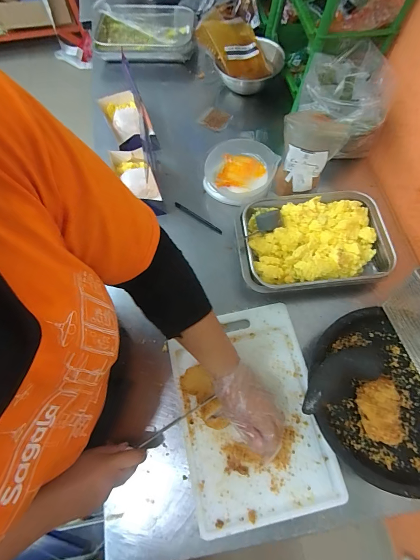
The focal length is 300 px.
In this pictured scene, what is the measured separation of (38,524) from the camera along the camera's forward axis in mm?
371

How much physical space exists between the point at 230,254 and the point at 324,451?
40.7 cm

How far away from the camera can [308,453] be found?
500mm

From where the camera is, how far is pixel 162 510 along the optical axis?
48.8cm

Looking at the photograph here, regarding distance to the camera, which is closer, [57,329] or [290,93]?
[57,329]

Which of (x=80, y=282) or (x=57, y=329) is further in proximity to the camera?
(x=80, y=282)

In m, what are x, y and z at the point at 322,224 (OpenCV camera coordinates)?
(0.233, -0.114, 0.623)

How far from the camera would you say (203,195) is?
2.328ft

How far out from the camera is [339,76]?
65.0 cm

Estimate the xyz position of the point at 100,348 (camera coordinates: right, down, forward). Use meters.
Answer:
(-0.109, 0.068, 0.299)

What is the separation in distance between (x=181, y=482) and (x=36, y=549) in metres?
0.255

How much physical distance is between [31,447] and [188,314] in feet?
0.820

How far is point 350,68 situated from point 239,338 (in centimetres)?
64.5

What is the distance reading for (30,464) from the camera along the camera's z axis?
10.66 inches

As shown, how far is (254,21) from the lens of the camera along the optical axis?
0.839 meters

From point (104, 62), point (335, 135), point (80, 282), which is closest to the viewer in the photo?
point (80, 282)

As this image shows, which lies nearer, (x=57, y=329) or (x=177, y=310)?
(x=57, y=329)

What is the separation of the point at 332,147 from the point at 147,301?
1.486 ft

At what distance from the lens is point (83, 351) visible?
282mm

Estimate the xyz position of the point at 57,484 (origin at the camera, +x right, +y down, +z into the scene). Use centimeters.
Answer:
(-20.2, 27.1, 39.6)

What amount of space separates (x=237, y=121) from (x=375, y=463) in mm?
872

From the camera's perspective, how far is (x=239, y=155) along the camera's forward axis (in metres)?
0.701

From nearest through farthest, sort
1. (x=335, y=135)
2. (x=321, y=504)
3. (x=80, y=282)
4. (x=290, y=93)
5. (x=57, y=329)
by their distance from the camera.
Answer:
(x=57, y=329), (x=80, y=282), (x=321, y=504), (x=335, y=135), (x=290, y=93)
